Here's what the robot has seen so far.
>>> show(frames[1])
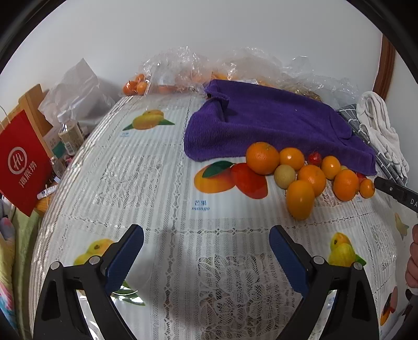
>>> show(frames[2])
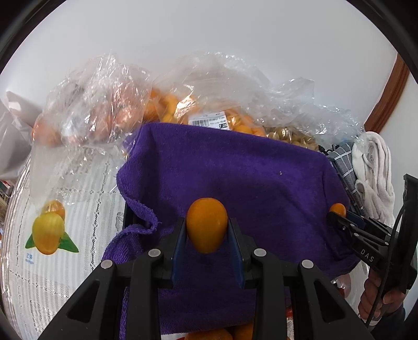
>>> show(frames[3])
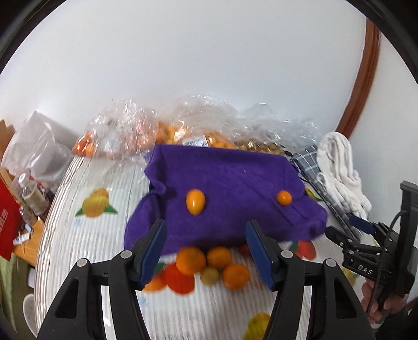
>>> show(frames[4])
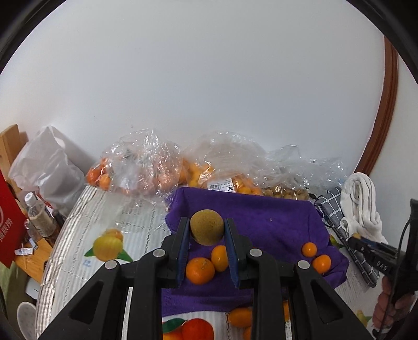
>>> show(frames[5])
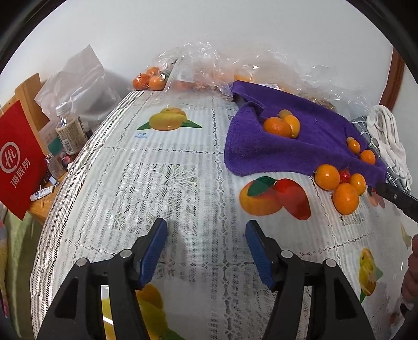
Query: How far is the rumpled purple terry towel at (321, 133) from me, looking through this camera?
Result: About 252 millimeters
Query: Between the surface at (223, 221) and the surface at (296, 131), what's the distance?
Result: About 177 millimeters
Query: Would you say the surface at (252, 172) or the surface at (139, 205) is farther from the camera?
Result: The surface at (252, 172)
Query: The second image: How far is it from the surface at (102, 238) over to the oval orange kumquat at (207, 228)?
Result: About 105 millimeters
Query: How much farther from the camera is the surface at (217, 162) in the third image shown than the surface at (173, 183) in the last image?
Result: 214 millimeters
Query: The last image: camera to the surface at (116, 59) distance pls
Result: About 321 millimeters
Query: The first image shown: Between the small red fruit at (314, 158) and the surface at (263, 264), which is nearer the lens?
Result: The surface at (263, 264)
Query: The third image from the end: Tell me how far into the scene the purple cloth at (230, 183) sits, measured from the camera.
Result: About 332 millimeters
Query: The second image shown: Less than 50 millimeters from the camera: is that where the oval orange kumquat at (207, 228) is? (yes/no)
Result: No
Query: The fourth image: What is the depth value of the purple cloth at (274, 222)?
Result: About 320 millimeters
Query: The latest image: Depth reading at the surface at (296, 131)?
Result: About 203 millimeters
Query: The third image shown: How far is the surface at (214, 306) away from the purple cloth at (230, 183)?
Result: About 235 millimeters
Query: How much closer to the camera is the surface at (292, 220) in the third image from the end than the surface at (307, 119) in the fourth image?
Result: 80 millimeters
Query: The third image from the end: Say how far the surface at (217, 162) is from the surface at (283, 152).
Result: About 232 millimeters
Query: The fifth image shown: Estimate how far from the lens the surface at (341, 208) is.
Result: About 135 millimeters
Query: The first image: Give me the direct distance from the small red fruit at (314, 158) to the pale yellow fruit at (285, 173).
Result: About 74 millimeters
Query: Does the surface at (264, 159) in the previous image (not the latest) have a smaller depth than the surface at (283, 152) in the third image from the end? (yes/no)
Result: Yes
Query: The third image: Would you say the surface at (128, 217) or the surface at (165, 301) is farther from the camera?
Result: The surface at (128, 217)
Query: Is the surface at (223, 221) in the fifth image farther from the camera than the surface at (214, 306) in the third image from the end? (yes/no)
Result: No
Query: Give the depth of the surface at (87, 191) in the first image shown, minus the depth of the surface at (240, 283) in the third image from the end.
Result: -25 millimeters
